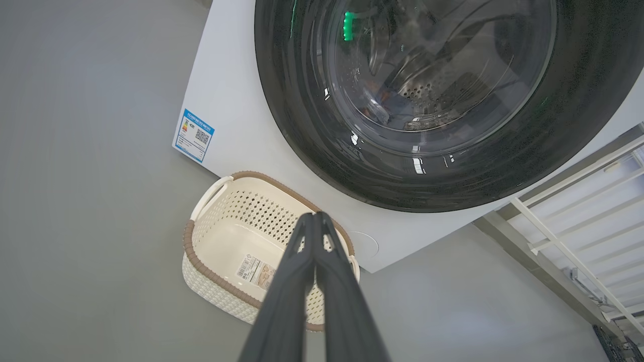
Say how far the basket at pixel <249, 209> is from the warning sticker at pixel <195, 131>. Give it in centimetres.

About 19.2 centimetres.

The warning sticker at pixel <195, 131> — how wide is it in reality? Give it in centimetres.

About 6.8 centimetres.

